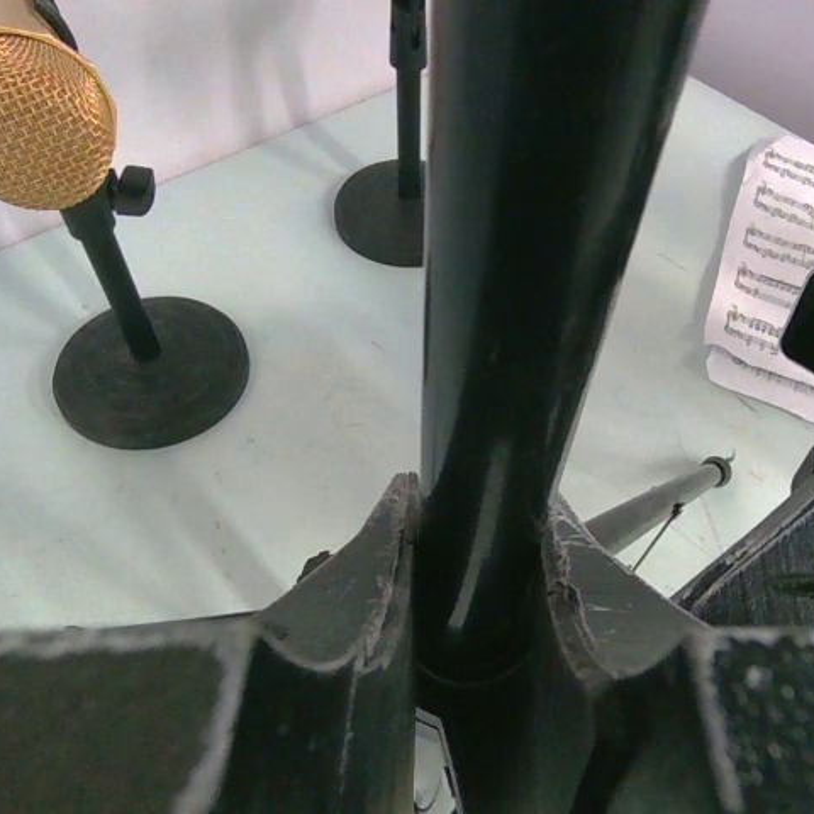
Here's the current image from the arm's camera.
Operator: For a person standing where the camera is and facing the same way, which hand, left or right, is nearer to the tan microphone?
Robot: left
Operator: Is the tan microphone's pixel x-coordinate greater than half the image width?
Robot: no
